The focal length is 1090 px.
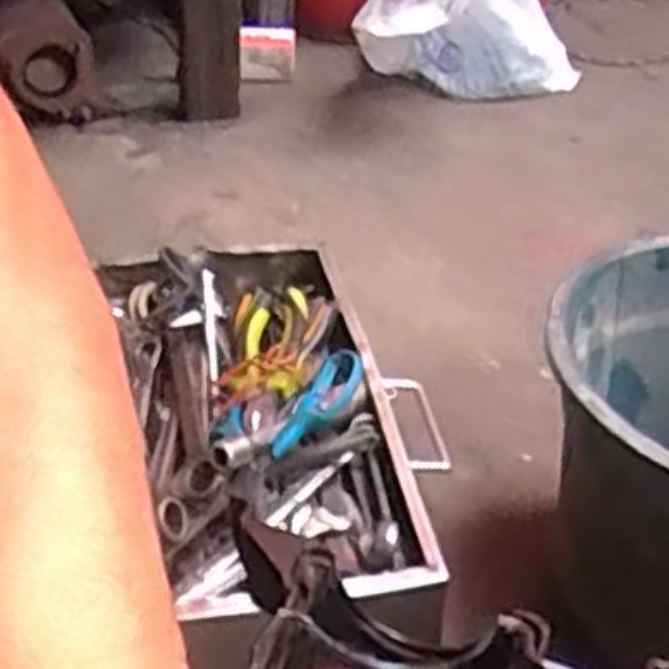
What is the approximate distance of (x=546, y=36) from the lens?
1.442 m

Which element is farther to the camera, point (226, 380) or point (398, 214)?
point (398, 214)

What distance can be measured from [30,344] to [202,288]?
691 millimetres

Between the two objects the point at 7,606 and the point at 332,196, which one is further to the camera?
the point at 332,196

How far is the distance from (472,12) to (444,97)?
0.388 ft

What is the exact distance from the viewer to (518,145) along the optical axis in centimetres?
143.7

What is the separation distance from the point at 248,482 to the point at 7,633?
53.9 cm

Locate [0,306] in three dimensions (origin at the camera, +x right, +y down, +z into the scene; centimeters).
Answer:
(-8.5, -0.7, 27.2)

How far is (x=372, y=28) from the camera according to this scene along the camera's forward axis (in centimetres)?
131.3

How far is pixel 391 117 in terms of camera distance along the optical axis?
57.32 inches

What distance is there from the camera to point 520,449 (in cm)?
99.5

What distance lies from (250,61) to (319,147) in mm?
218

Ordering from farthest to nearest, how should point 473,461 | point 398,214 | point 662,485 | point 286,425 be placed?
point 398,214, point 473,461, point 286,425, point 662,485

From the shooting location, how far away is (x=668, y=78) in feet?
5.044

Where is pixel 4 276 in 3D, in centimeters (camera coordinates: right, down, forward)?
(-8.4, -1.5, 27.4)

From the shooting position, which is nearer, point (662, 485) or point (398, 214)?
point (662, 485)

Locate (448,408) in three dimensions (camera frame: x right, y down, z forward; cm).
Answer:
(10.4, 6.7, 104.9)

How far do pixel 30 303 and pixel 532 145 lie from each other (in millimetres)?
1233

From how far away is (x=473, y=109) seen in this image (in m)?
1.466

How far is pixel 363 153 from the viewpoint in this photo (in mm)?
1366

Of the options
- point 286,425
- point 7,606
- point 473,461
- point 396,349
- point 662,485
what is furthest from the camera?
point 396,349

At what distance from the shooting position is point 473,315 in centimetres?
112.1

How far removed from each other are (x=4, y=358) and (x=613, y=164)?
121.6 cm
